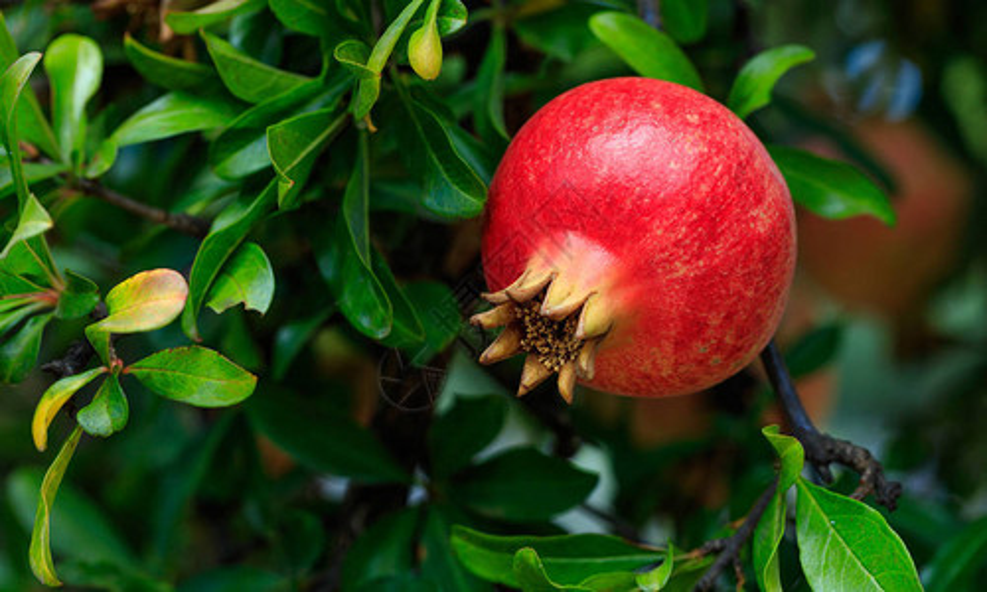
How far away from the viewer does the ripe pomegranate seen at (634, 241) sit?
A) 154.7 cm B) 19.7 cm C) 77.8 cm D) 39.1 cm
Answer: D
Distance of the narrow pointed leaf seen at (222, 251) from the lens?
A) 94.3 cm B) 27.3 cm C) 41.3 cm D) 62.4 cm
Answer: C
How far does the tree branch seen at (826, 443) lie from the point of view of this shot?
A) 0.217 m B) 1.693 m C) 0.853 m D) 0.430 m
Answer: D
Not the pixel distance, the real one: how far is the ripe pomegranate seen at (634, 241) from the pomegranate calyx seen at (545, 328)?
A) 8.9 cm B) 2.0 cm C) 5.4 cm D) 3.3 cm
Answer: D
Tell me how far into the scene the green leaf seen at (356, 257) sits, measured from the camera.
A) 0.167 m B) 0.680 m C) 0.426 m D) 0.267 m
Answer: C
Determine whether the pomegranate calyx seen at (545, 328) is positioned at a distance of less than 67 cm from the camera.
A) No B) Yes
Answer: B
